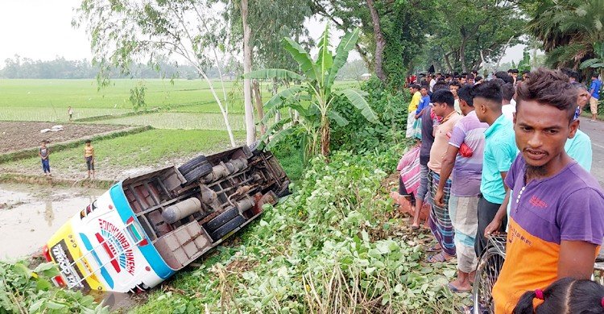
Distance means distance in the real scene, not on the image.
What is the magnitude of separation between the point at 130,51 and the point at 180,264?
992 cm

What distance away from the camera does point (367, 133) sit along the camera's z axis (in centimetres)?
1040

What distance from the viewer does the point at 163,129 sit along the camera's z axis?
22.5m

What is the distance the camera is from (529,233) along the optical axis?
1775 mm

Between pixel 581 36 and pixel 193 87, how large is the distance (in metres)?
58.2

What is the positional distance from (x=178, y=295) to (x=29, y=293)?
264 cm

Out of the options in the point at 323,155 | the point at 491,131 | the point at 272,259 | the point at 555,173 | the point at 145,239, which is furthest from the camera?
the point at 323,155

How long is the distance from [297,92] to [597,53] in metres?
11.9

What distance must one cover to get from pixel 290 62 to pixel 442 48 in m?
27.7

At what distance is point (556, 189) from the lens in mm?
1673

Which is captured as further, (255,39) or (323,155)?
(255,39)

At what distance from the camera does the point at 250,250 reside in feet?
19.6

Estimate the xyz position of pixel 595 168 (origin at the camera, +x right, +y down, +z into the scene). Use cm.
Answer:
(482, 19, 702)

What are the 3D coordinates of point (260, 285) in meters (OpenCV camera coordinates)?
(-0.38, 1.16, 3.87)

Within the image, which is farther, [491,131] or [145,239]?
[145,239]

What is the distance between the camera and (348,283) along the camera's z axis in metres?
3.38

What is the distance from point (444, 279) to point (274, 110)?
7.01 metres

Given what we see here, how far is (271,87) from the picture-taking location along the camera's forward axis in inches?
689

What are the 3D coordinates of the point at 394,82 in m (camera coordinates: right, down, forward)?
(4.71, -3.80, 21.83)

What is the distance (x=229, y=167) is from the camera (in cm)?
863

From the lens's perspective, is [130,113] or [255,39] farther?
[130,113]

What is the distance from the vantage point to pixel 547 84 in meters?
1.70

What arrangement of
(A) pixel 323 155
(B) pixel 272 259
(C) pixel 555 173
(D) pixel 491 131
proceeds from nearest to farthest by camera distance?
(C) pixel 555 173 → (D) pixel 491 131 → (B) pixel 272 259 → (A) pixel 323 155
